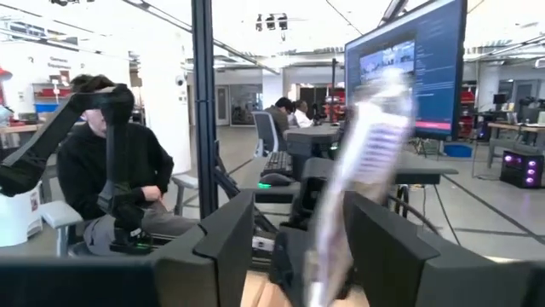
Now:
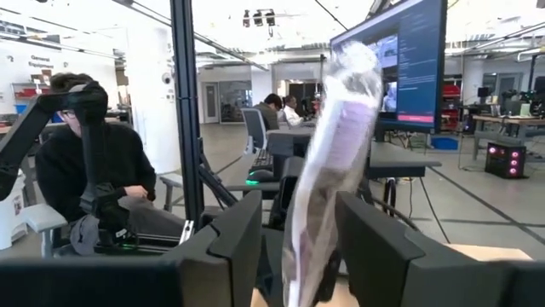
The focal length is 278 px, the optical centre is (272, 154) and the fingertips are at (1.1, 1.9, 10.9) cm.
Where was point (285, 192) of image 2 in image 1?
[306, 192]
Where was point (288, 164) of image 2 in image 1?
[309, 165]
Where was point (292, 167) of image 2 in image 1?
[314, 168]
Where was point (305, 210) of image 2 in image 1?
[335, 212]
